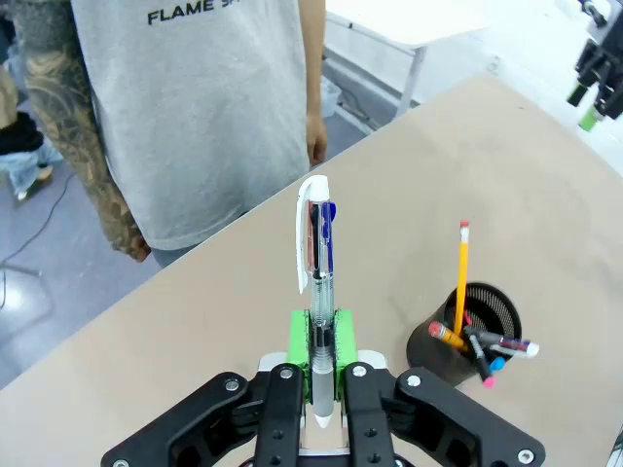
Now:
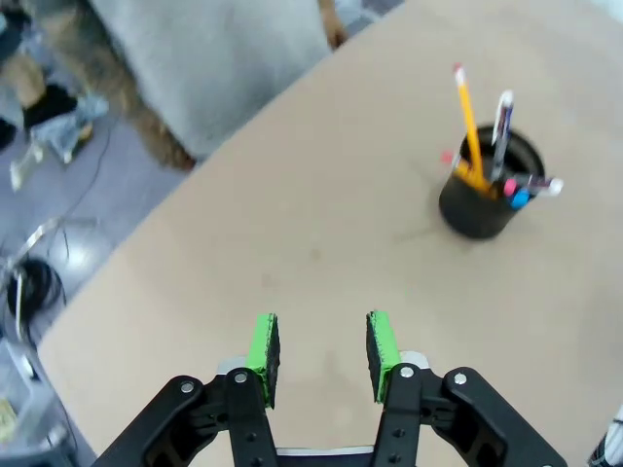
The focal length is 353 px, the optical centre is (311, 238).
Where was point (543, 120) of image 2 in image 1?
[517, 262]
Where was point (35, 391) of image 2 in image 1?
out of view
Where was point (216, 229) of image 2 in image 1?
[169, 345]
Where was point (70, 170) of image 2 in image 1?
[21, 210]
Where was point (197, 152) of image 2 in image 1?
[154, 245]
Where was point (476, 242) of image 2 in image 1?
hidden
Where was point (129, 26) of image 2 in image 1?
[114, 94]
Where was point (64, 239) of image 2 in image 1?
[3, 282]
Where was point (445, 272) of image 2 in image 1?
hidden
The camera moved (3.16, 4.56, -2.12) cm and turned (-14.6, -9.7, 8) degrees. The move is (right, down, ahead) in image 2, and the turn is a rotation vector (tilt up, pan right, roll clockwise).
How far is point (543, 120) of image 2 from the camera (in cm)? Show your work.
Match in image 1: (517, 262)
Lens distortion: too large to triangulate
Depth by eye: about 37.9 cm
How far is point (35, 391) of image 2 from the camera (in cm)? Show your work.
Match in image 1: out of view, so can't triangulate
Depth by eye: about 110.9 cm
